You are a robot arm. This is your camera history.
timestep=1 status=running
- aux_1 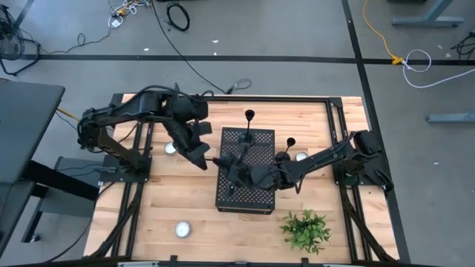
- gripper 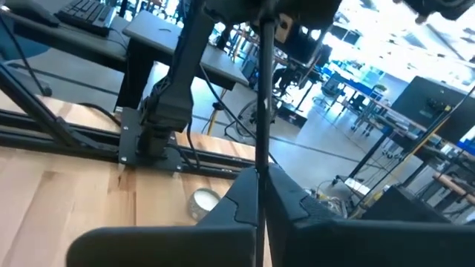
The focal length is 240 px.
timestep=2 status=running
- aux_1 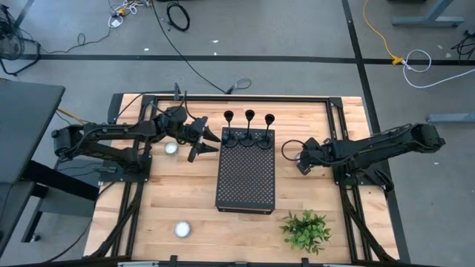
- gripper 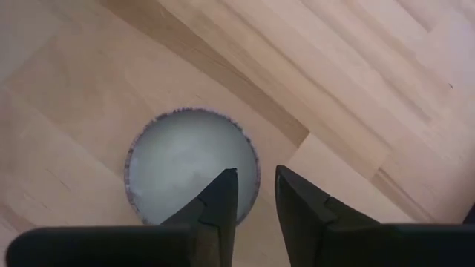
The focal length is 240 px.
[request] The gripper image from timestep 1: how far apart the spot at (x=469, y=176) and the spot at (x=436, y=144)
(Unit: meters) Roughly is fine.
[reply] 0.4
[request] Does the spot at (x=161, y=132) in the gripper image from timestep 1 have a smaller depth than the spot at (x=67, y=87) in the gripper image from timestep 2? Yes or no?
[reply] No.
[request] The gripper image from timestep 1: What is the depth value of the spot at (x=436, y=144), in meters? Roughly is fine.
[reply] 2.5
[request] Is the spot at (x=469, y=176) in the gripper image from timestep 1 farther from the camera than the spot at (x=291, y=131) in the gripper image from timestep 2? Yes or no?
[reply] Yes.
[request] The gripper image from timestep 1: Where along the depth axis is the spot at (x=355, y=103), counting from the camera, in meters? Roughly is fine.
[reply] 4.7
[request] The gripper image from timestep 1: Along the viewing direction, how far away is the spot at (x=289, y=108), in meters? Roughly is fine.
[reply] 4.5
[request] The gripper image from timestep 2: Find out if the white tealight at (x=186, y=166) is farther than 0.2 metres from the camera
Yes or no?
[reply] No.
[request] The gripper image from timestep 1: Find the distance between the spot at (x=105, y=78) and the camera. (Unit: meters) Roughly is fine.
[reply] 2.4
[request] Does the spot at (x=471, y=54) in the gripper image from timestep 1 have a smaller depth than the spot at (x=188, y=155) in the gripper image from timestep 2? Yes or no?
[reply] No.
